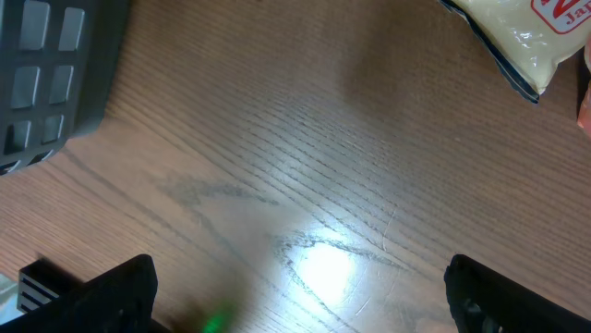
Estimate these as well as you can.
(1) how far left right up down to get on the snack bag at (532,31)
Solution: About 10.4 centimetres to the right and 6.8 centimetres up.
(2) Tool tip moves 5 centimetres along its heading. Still short of the snack bag at (532,31) afterwards?
Solution: Yes.
